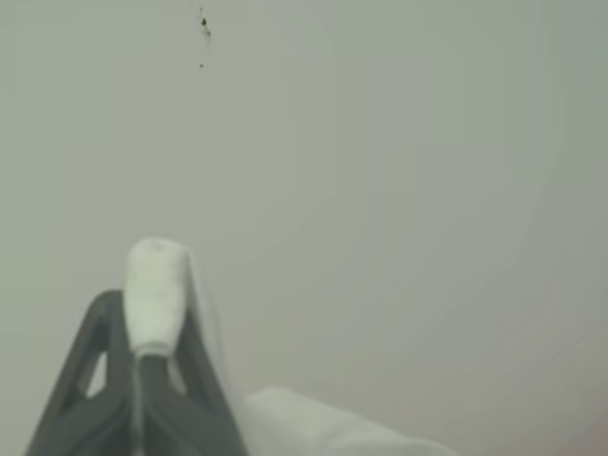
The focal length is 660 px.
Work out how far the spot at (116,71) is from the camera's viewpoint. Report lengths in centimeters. 35.4
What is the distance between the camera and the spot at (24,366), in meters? 0.304
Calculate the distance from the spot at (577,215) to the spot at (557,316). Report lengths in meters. 0.062
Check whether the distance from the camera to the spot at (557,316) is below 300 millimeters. No
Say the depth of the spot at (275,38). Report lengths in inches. 15.7
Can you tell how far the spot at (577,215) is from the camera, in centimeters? 42.9
